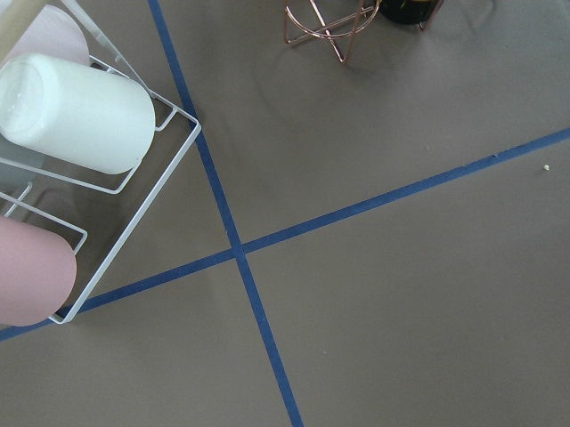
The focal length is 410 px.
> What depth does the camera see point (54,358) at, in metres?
0.380 m
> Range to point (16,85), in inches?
9.7 in
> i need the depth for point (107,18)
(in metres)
0.420 m
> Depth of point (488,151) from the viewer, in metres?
0.404 m
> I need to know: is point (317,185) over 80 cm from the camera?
no
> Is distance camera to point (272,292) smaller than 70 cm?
yes
